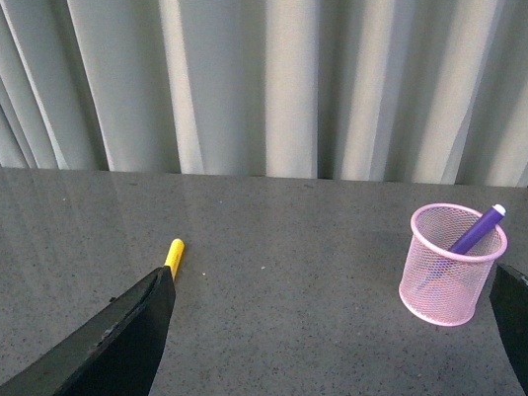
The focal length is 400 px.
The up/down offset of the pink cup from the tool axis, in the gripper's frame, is 0.19 metres down.
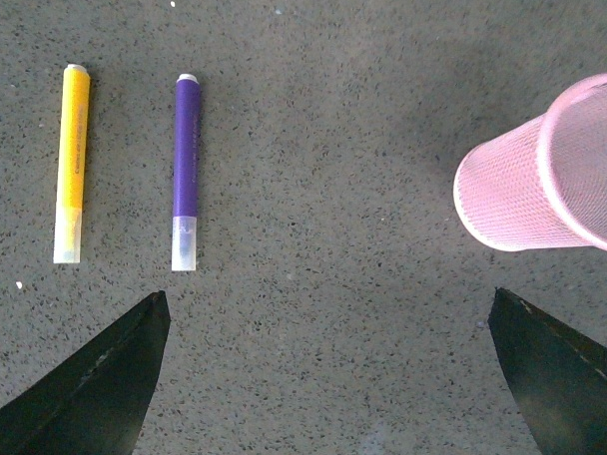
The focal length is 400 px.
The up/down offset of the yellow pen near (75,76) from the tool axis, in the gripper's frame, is 0.02 metres up.
